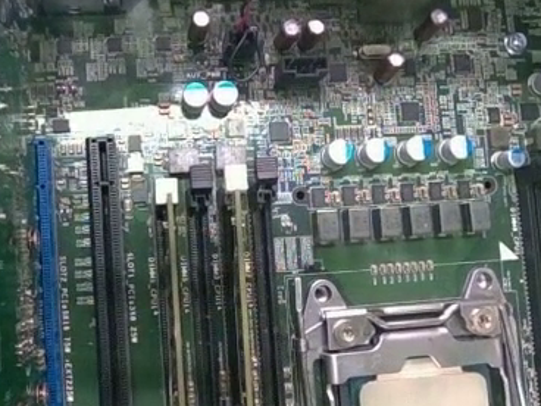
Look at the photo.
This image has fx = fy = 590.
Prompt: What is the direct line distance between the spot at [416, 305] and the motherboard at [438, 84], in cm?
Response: 7.6 cm

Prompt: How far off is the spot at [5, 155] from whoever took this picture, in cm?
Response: 12.8 cm

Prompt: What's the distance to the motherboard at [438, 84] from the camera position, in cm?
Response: 20.7 cm

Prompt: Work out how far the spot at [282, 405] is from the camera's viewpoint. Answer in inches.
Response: 7.1 in

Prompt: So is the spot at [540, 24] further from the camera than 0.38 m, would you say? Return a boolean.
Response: False

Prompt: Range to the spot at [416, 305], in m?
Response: 0.193 m

